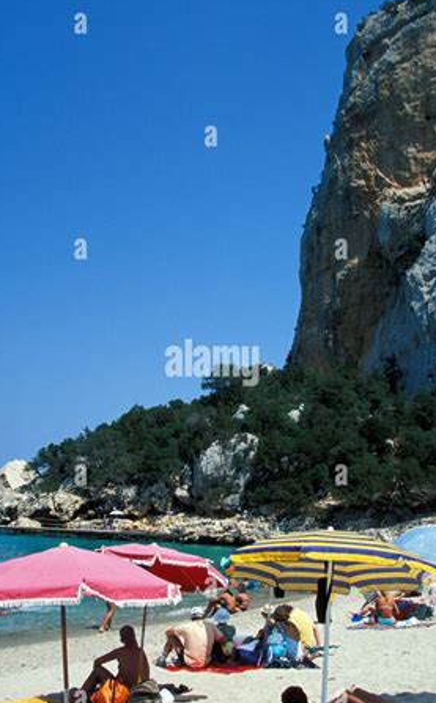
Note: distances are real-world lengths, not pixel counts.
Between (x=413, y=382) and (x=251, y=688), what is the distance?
188ft

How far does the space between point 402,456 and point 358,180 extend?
33766 mm

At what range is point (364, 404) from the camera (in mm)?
64246

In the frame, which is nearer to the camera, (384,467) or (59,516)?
(384,467)

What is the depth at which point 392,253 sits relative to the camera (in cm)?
7387

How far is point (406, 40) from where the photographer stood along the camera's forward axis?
262 ft

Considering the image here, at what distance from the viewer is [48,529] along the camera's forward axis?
7597cm

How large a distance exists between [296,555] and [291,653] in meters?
6.57

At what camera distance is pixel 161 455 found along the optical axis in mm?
74038

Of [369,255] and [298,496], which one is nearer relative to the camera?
[298,496]

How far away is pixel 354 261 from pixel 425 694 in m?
71.4

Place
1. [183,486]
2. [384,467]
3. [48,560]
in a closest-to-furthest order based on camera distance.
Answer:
[48,560] < [384,467] < [183,486]

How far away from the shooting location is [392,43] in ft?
264

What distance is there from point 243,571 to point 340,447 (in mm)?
53719

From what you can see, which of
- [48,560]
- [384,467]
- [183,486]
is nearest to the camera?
[48,560]

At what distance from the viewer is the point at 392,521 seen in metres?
53.6

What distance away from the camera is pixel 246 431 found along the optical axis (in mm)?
69014

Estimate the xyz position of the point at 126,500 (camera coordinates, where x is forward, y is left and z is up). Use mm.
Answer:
(74472, 8674, -14254)

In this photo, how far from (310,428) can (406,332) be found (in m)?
12.0

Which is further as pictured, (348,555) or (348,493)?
(348,493)

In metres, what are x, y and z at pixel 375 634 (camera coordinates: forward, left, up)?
(16.12, -3.27, -5.89)

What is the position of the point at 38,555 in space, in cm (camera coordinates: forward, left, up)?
(677, 156, -178)

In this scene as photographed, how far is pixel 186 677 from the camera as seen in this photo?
1205 centimetres
